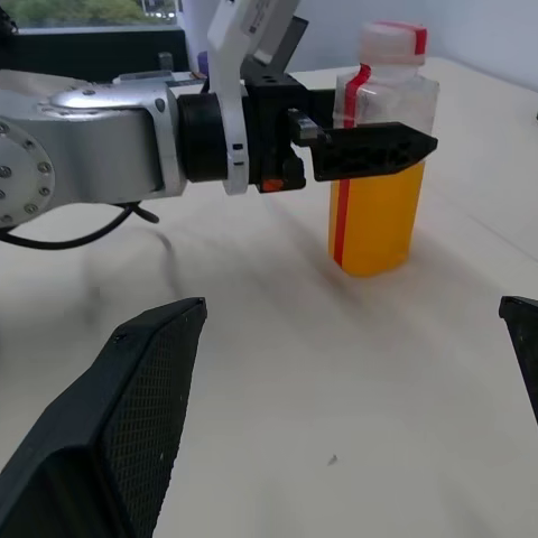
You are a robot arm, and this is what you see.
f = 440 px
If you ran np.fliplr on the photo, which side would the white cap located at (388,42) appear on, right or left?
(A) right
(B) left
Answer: B
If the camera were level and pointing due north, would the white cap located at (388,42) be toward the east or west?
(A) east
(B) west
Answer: A
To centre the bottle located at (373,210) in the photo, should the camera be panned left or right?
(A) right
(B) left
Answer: A
